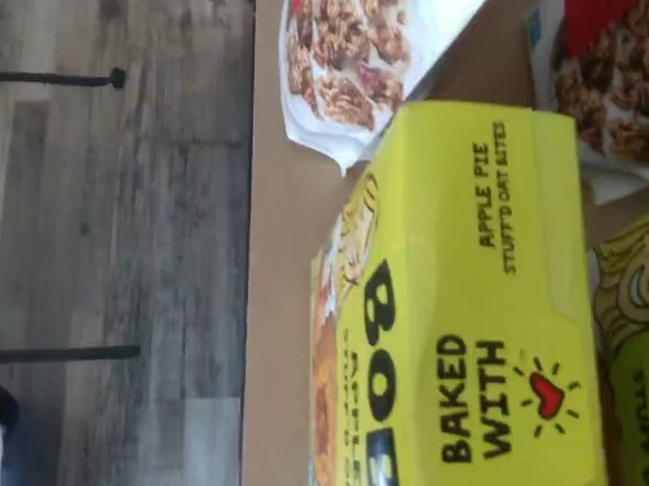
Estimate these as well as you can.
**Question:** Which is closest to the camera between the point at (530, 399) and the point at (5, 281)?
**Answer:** Looks like the point at (530, 399).

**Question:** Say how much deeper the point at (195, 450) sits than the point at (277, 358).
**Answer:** Approximately 65.4 cm.

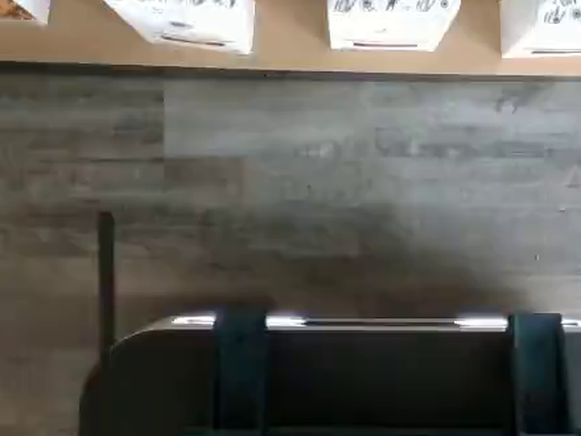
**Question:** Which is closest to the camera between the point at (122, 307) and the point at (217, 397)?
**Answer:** Looks like the point at (217, 397).

